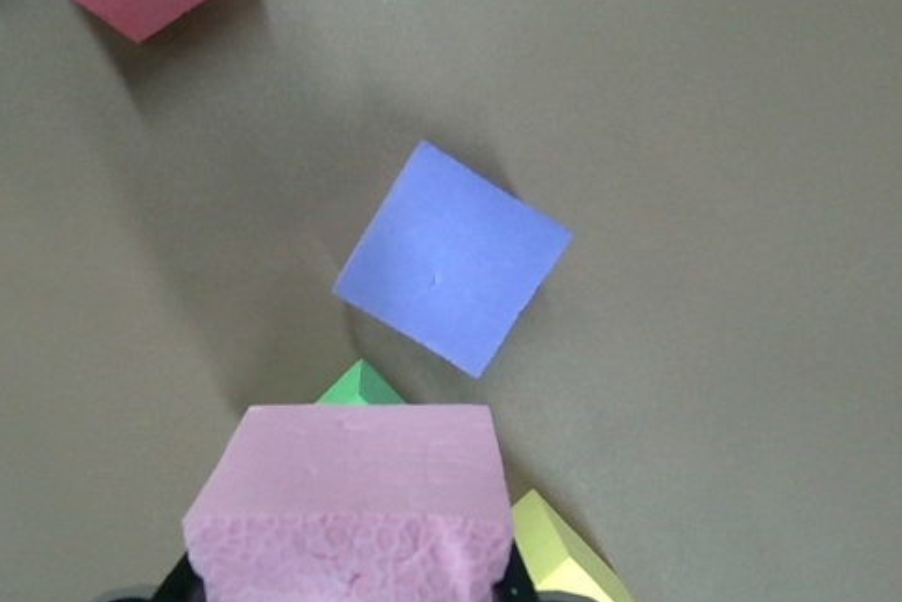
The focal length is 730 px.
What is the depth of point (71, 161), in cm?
29.3
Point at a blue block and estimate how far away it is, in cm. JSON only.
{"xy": [454, 255], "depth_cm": 24.5}
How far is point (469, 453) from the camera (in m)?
0.14
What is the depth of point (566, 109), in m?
0.30
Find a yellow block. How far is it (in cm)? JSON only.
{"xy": [561, 563], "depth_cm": 26.4}
